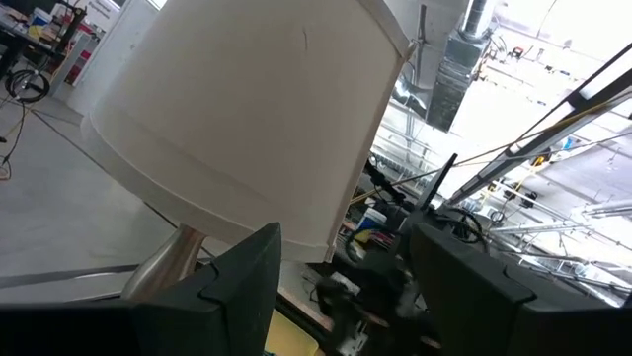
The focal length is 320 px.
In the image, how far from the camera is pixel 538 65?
2629 mm

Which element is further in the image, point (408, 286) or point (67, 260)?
point (67, 260)

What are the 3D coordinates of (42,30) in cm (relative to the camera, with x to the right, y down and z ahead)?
(-200.4, -109.1, 230.0)

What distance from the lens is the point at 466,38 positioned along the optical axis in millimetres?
2493

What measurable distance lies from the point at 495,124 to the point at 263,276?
407.1 centimetres

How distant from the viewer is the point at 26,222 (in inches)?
74.39

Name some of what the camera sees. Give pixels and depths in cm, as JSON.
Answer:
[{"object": "lampshade", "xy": [247, 119], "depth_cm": 20.8}]

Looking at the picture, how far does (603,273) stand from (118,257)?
5470mm

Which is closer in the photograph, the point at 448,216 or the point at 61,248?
the point at 448,216

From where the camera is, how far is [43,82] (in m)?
2.69

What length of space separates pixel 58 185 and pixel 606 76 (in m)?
3.51

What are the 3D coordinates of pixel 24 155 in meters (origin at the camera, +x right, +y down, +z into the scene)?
(-2.301, -0.194, 2.470)

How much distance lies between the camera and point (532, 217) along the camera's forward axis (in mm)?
4496

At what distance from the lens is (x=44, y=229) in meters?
1.92

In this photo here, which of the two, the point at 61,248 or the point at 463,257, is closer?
the point at 463,257

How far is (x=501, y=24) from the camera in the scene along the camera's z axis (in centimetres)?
255.9

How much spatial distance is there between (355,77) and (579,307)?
0.21 m

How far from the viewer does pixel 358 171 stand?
28.4 centimetres
